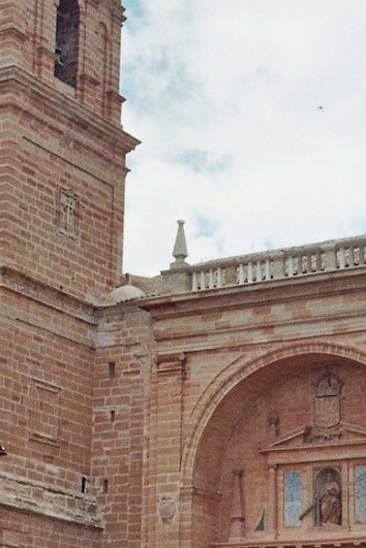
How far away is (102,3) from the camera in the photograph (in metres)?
44.9

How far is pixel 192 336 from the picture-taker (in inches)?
1525

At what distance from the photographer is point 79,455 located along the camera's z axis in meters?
40.0

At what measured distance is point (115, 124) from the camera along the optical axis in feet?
144

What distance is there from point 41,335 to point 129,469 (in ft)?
13.7

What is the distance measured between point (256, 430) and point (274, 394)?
3.37ft

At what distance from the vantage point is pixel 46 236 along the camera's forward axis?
4051 centimetres

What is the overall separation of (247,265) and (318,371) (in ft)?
10.5

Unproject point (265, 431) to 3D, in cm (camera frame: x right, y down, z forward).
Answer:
(209, 402, 3882)

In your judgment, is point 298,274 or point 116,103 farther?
point 116,103

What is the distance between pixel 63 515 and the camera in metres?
38.8

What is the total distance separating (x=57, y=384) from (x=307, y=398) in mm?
6505

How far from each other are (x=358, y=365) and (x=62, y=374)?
7818 millimetres

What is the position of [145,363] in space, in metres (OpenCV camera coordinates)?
(-0.98, 2.34, 39.86)

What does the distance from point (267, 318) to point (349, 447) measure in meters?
3.76

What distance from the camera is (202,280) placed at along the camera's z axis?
129 feet

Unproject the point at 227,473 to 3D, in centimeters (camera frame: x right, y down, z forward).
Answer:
(116, 510, 3899)

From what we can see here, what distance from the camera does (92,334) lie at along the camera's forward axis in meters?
41.2

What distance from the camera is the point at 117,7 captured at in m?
45.6
